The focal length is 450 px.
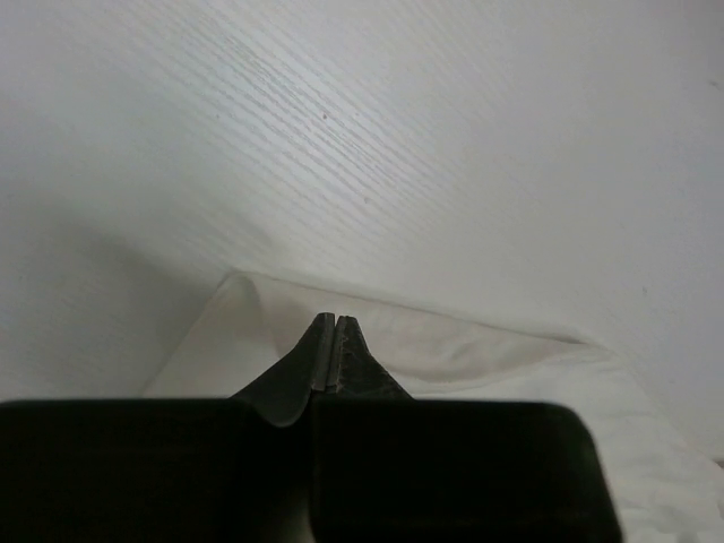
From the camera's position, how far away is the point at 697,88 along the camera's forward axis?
0.850 feet

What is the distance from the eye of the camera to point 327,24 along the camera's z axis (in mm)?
182

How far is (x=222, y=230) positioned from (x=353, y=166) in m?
0.064

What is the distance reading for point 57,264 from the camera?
0.171m

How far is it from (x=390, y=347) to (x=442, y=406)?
0.196 meters

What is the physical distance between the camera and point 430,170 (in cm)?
21.4

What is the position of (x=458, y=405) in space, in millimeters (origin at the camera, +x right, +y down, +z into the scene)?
(8, 10, 34)

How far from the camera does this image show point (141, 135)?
0.169 metres

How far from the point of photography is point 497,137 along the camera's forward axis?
222 mm

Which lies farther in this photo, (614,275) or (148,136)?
(614,275)

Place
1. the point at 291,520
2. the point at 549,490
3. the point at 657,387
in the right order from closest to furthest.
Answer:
the point at 549,490 → the point at 291,520 → the point at 657,387

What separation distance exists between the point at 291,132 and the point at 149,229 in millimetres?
70

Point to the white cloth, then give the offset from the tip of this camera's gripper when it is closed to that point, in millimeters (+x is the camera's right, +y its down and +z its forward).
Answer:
[475, 356], offset (74, 28, 98)

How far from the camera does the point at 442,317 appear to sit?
23.5 cm

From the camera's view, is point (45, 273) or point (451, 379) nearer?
point (45, 273)

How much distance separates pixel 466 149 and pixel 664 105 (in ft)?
0.441

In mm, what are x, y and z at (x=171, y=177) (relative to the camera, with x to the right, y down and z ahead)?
(-72, -39, 176)

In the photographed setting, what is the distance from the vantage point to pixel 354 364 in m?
0.098
